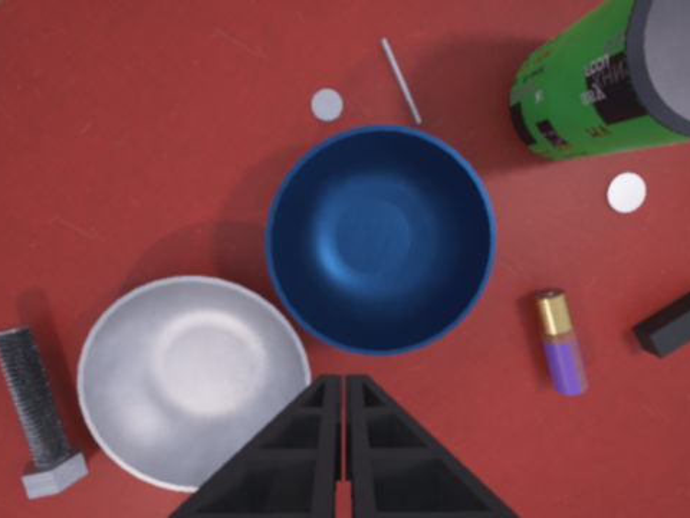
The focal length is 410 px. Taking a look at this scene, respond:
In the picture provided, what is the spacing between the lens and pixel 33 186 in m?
0.256

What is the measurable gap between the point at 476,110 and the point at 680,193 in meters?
0.153

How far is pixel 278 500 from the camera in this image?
7.1cm

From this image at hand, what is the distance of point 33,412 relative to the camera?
0.253 meters

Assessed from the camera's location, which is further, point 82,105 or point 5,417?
point 5,417

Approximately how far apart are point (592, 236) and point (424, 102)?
0.480ft

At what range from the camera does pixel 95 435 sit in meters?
0.248

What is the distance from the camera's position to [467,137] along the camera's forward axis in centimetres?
26.2

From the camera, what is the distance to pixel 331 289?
261mm

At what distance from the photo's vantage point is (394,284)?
0.883ft

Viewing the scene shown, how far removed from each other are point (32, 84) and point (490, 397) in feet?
1.176

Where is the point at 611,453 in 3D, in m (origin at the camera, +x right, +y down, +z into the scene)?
(0.200, 0.146, 0.301)

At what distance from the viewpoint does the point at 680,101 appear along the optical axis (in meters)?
0.156

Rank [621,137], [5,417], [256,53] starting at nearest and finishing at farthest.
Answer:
[621,137] → [256,53] → [5,417]

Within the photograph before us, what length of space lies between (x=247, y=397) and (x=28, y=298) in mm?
155

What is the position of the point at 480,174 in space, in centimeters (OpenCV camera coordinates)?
(9.0, -5.5, 26.6)
